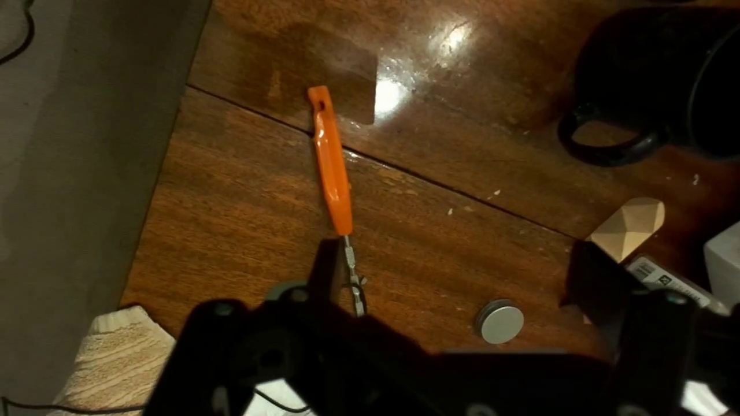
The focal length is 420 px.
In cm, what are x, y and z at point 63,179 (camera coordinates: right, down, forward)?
(-69.7, -6.8, 95.7)

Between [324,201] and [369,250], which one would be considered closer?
[324,201]

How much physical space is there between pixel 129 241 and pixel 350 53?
3.283 feet

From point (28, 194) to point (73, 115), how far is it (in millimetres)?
218

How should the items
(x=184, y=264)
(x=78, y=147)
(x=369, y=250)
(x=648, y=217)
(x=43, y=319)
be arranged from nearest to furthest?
(x=184, y=264)
(x=369, y=250)
(x=648, y=217)
(x=78, y=147)
(x=43, y=319)

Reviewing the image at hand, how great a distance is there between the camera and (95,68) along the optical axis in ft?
2.881

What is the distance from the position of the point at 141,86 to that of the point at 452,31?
2.799ft

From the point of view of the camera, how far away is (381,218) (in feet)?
1.045

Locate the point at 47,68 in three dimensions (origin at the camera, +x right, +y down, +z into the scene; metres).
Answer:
(-0.660, -0.286, 0.861)

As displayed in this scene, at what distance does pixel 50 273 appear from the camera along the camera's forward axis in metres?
1.040

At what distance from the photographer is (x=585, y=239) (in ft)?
1.224

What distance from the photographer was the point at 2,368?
43.71 inches

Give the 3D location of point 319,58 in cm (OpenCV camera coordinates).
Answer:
(-3.3, -9.3, 26.1)

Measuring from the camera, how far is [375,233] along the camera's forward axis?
1.058 feet

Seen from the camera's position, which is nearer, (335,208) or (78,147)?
(335,208)

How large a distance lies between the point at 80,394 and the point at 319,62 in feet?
0.975

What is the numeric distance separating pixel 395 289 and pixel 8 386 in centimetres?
133.1

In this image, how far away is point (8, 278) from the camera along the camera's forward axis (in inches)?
40.16

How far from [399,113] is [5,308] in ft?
4.059

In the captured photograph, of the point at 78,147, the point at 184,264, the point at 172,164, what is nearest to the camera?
the point at 172,164

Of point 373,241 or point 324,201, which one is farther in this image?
point 373,241

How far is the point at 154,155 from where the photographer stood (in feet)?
3.203

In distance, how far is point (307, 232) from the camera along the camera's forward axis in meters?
0.309
